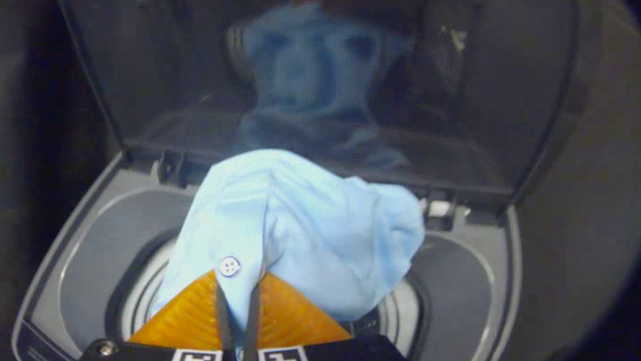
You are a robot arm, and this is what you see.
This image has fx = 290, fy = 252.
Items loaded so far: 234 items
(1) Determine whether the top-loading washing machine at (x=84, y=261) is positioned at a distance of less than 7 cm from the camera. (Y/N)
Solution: N
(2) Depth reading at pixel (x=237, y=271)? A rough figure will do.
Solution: 12 cm
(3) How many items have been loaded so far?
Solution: So far, 234 items have been loaded.
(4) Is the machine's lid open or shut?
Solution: It's open.
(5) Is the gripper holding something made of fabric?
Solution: Yes, it is.
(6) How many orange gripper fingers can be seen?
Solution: Two.
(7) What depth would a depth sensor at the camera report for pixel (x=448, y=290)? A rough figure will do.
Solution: 22 cm
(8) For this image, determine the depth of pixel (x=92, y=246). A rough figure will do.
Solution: 19 cm
